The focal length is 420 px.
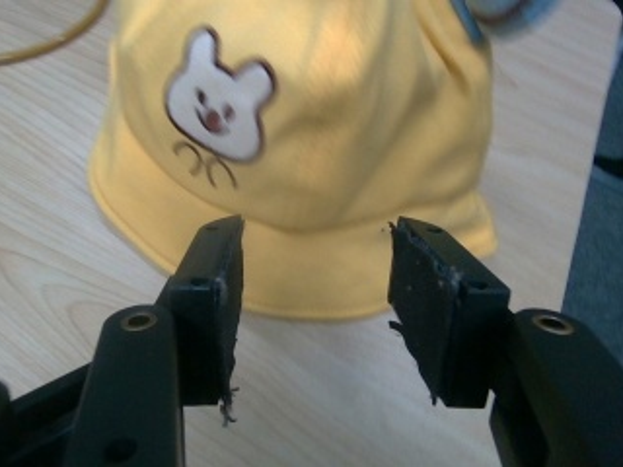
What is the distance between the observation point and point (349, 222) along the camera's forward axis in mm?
175

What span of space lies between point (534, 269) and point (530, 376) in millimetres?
196

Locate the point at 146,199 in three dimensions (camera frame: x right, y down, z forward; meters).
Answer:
(-0.073, -0.015, 0.183)

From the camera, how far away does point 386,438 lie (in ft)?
0.586

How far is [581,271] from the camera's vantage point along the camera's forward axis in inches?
42.13

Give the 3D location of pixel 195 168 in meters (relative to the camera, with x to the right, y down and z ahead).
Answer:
(-0.045, -0.025, 0.161)

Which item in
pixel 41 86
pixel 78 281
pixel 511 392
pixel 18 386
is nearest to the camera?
pixel 511 392

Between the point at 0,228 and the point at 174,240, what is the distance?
8.2 cm

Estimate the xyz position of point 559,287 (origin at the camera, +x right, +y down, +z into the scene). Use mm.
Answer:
(131, 29, 236)

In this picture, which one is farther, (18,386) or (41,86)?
(41,86)

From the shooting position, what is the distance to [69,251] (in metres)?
0.185

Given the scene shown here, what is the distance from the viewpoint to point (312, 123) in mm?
136

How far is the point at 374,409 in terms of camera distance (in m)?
0.183

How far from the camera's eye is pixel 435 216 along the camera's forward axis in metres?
0.189

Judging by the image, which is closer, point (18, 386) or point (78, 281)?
point (18, 386)

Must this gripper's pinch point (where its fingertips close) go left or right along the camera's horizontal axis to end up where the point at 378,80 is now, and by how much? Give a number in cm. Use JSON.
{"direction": "right", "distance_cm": 2.2}

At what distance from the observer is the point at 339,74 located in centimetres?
12.9

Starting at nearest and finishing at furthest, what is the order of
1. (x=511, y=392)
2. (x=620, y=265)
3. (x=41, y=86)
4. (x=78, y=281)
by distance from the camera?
1. (x=511, y=392)
2. (x=78, y=281)
3. (x=41, y=86)
4. (x=620, y=265)

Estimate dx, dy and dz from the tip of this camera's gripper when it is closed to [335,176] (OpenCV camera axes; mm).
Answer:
(9, -27, 39)

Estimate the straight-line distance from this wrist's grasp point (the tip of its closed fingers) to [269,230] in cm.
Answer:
6.3

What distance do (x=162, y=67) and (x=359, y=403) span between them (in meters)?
0.156

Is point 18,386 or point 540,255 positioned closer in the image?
point 18,386

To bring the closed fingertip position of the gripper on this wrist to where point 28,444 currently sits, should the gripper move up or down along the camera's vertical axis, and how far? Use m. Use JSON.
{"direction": "down", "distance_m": 0.024}

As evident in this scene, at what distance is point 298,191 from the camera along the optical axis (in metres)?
0.154

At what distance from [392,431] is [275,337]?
0.204 ft

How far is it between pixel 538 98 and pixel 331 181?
9.33 inches

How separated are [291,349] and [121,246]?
0.092m
